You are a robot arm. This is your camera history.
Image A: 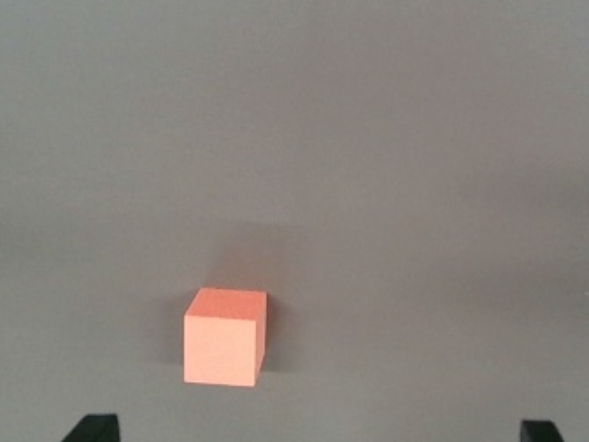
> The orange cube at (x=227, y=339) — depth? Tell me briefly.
Somewhere near 56.6 centimeters.
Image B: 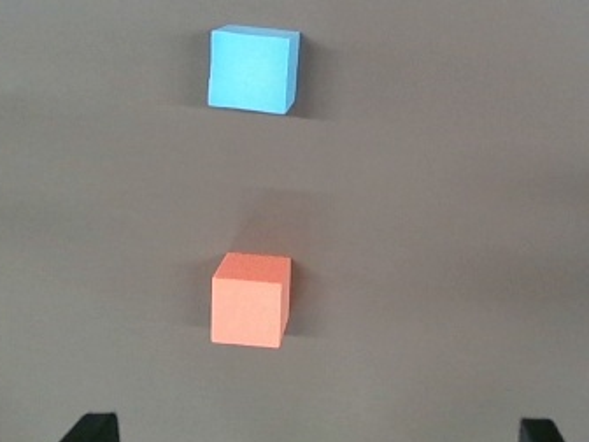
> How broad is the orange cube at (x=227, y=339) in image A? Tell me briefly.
I'd say 6.8 centimeters.
